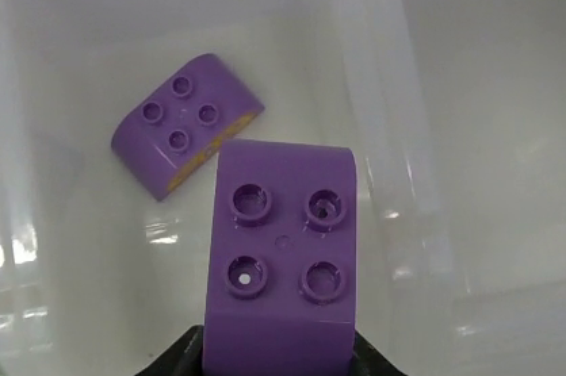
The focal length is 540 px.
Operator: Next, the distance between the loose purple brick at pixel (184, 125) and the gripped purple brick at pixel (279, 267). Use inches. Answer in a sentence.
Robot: The estimated distance from the gripped purple brick at pixel (279, 267) to the loose purple brick at pixel (184, 125) is 4.7 in.
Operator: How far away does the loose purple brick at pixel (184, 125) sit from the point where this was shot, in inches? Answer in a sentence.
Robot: The loose purple brick at pixel (184, 125) is at a depth of 8.6 in.
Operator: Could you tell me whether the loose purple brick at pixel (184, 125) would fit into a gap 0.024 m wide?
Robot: no
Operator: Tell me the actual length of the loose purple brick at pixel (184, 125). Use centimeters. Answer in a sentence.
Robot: Taking its longest dimension, the loose purple brick at pixel (184, 125) measures about 6.0 cm.
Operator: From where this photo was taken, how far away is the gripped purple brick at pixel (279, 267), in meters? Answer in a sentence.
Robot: In camera coordinates, the gripped purple brick at pixel (279, 267) has a depth of 0.119 m.
